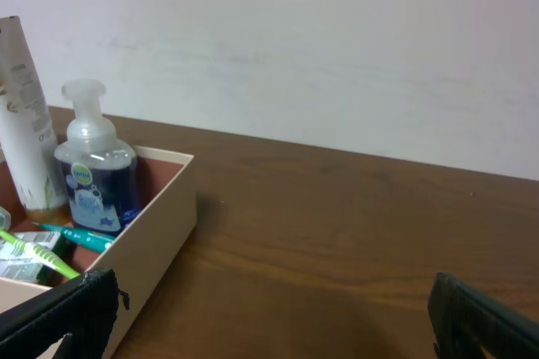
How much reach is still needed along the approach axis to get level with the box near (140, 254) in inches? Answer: 5.4 in.
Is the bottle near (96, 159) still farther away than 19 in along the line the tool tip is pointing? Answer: No
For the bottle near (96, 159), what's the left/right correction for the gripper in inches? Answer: Looks like 6.2 in to the left.
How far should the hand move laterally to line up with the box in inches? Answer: It comes to 4.1 in to the left.
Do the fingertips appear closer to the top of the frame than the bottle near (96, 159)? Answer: No.
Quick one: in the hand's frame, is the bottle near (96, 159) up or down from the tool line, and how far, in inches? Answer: It's 1.4 in down.
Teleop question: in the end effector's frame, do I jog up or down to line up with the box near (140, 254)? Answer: Go down.
